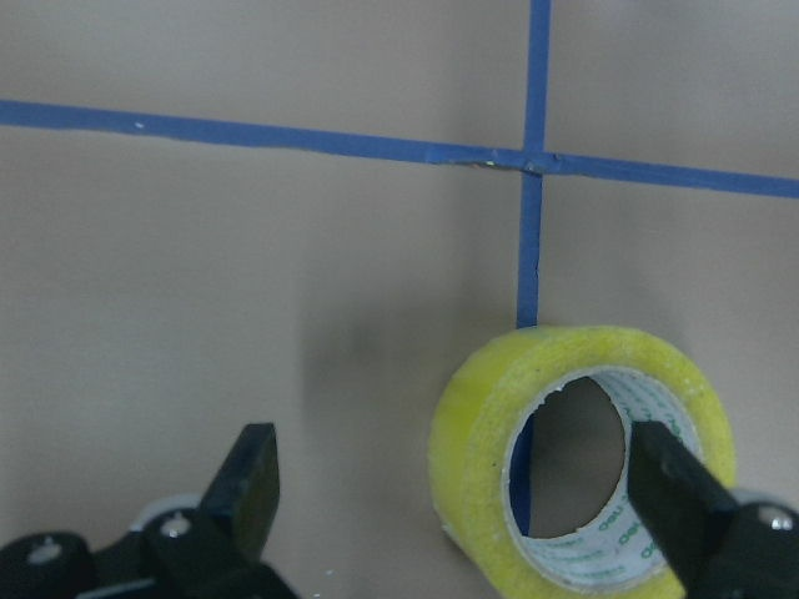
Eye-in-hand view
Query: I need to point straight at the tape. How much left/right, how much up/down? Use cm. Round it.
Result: 7 centimeters right, 8 centimeters down
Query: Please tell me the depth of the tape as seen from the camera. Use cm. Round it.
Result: around 23 centimeters
